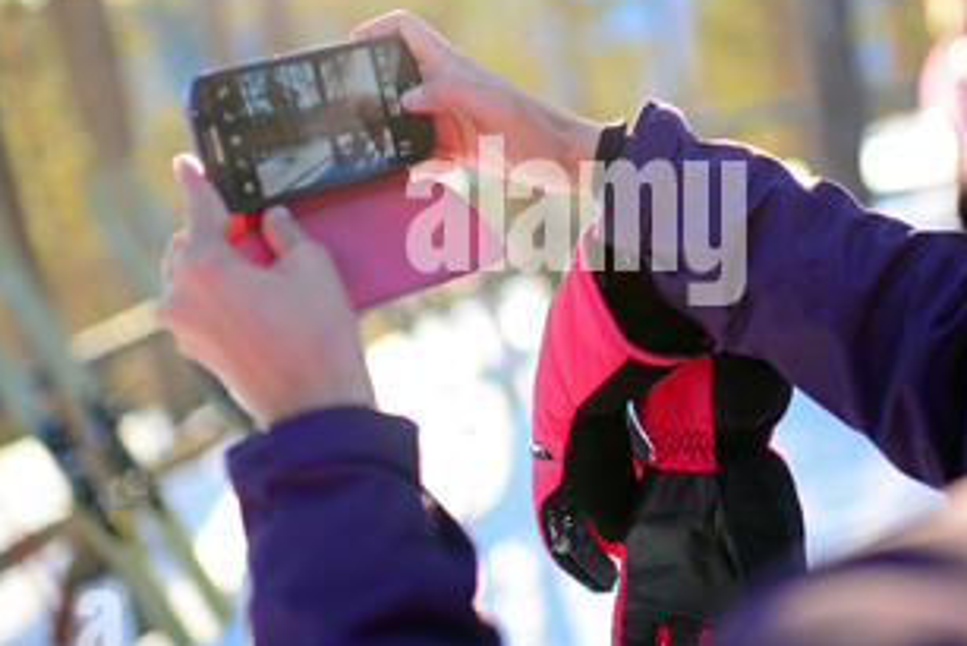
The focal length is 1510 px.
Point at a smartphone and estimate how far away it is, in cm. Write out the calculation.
Pixel: (307, 121)
Opposite edges: (196, 146), (420, 80)
Size in pixels = sqrt((420 - 196)^2 + (146 - 80)^2) = 234 px
Physical size ≈ 13.0 cm
Depth = focal length * physical size / size in pixels = 1510 * 13.0 / 234 = 83.9 cm
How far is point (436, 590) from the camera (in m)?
0.580
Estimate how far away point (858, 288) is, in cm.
75.8
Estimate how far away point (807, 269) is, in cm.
76.3
